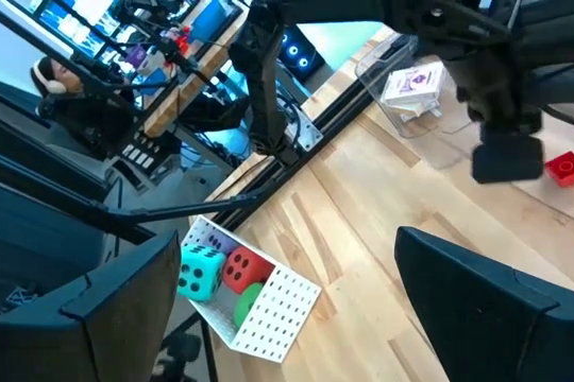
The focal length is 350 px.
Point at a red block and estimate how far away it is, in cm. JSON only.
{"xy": [247, 270], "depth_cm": 60.3}
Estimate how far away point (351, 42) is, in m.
2.363
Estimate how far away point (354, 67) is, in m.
0.830
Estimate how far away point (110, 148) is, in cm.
185.6
